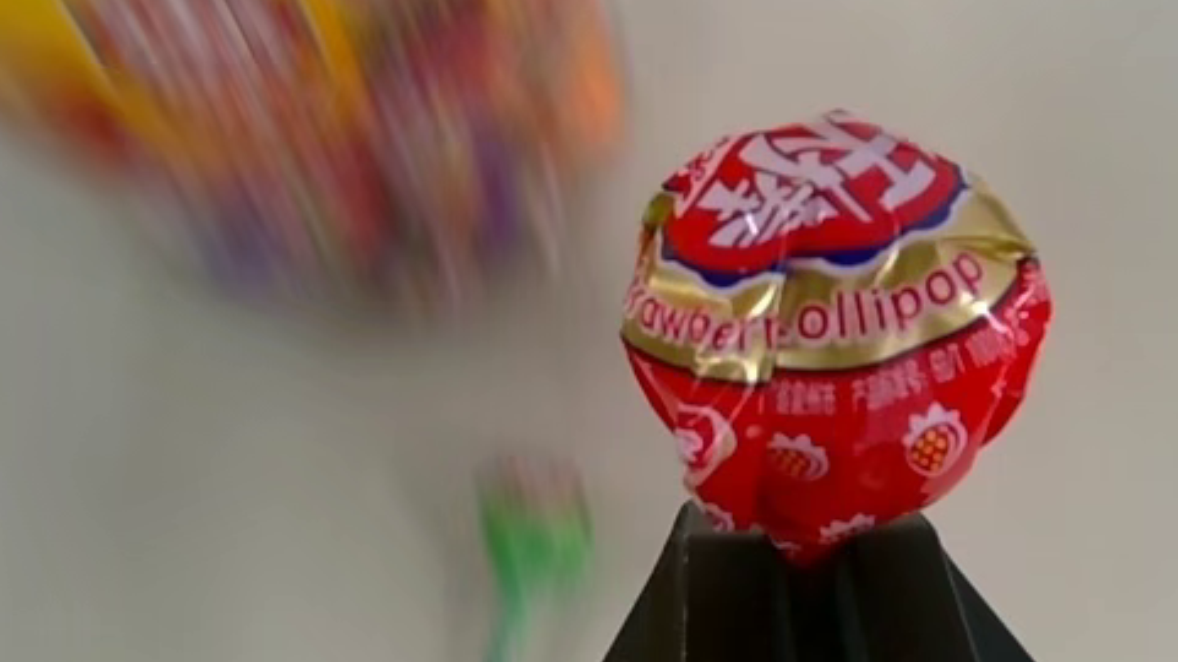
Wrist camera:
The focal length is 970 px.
> Do you know how wide the lollipop is in centimetres? No need to be exact. Number only.
3
> distance camera the lollipop
Give it in centimetres. No need to be exact. Number only.
7
